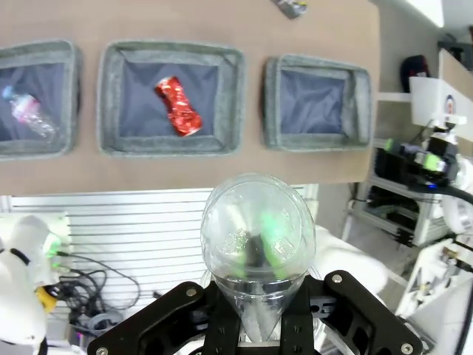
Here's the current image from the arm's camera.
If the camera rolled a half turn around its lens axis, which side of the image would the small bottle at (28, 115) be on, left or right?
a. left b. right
b.
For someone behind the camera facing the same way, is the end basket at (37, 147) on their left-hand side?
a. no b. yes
b.
